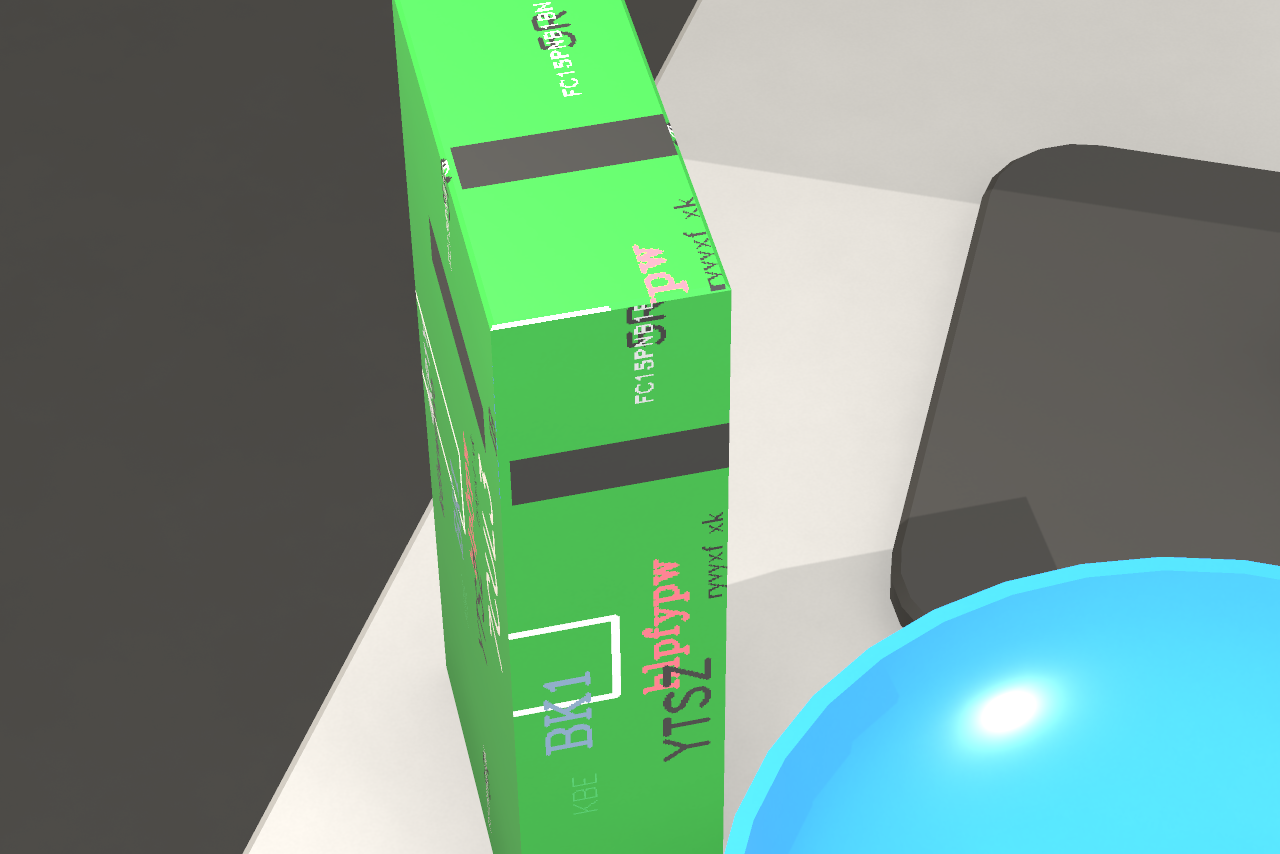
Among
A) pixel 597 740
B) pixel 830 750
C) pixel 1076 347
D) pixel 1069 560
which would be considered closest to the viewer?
pixel 830 750

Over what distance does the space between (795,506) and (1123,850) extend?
21.1 cm

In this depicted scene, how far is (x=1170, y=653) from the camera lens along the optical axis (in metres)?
0.53

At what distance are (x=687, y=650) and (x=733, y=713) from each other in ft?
0.39

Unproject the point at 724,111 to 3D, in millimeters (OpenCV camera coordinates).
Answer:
(22, -80, 820)

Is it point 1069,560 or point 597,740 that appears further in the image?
point 1069,560

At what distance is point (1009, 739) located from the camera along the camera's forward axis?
1.730 feet

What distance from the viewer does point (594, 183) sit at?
52.2cm

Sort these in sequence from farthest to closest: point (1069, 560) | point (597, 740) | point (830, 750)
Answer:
point (1069, 560)
point (597, 740)
point (830, 750)

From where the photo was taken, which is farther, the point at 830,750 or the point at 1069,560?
the point at 1069,560

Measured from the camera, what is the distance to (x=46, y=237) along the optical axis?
1.92 metres

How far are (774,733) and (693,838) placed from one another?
7.7 centimetres

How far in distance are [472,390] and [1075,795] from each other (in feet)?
0.40

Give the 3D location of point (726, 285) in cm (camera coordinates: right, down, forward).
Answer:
(1.4, -2.2, 50.6)

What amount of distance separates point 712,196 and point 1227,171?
12.6cm

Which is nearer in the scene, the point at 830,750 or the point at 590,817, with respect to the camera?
the point at 830,750

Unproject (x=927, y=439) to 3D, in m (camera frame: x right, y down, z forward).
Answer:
(0.065, 0.003, 0.725)

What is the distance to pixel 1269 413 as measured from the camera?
0.73m

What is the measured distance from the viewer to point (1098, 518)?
27.85 inches

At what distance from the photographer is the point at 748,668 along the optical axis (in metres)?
0.69

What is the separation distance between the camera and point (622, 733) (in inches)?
22.77

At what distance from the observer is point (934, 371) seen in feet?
2.47

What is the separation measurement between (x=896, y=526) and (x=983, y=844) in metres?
0.20
